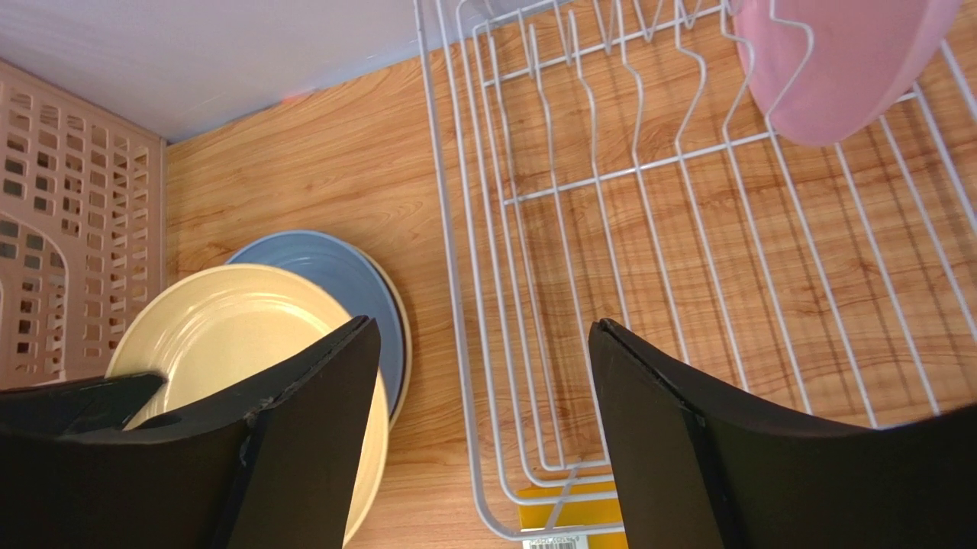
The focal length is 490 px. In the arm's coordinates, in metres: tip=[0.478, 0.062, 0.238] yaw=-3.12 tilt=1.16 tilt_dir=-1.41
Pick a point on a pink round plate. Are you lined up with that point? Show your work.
Pink round plate: pixel (843, 63)
Where the gripper would land if lowered straight down: (577, 370)
Gap right in the image: about 0.156 m
Gap up in the image: about 0.146 m
Image right, in the arm's axes = (cos(yaw), sin(yaw)) = (cos(-3.12), sin(-3.12)) = (-1.000, -0.022)
Image up, in the arm's axes = (-sin(yaw), cos(yaw)) = (0.022, -1.000)
Move = gap right * image right + gap up * image up = 0.156 * (-1.000, -0.022) + 0.146 * (0.022, -1.000) = (-0.153, -0.149) m
Target = tip + move = (0.478, 0.062) + (-0.153, -0.149) = (0.325, -0.087) m
Distance to move = sqrt((-0.153)^2 + (-0.149)^2) = 0.214 m
Lined up (within 0.02 m)? 0.214 >= 0.02, so no
